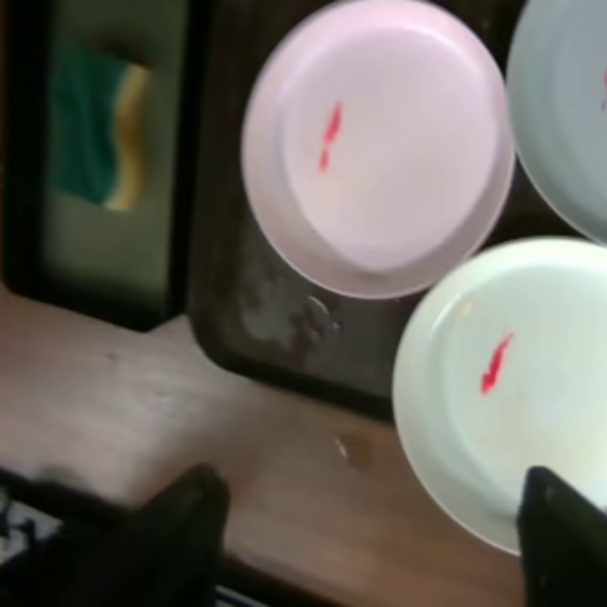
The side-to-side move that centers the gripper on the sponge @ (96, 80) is 21.0 centimeters left.
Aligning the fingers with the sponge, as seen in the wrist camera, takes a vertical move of 2.3 centimeters up.
